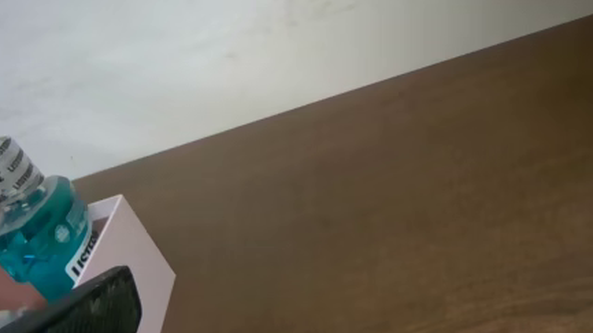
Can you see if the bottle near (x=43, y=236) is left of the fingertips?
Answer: yes
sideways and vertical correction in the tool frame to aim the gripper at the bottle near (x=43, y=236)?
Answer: left by 7.3 in and down by 3.8 in
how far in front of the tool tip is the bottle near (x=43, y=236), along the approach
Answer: 5.5 in
